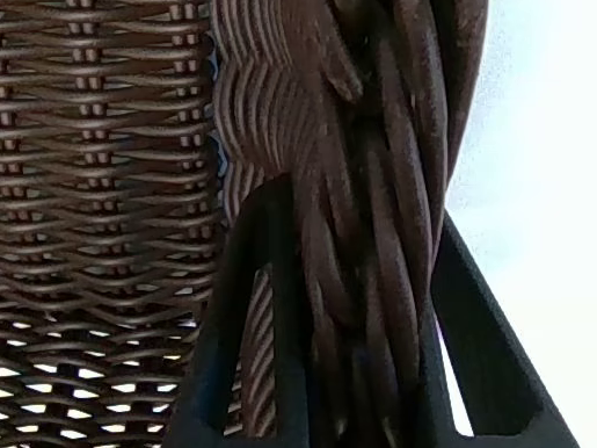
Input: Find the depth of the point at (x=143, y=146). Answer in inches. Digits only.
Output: 7.0
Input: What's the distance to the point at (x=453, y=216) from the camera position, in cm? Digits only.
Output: 21.3
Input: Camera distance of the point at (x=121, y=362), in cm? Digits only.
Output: 19.8
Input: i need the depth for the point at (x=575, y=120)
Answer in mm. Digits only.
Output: 203
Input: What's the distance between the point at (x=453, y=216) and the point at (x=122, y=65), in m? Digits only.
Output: 0.100
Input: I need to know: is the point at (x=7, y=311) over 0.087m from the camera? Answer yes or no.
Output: yes
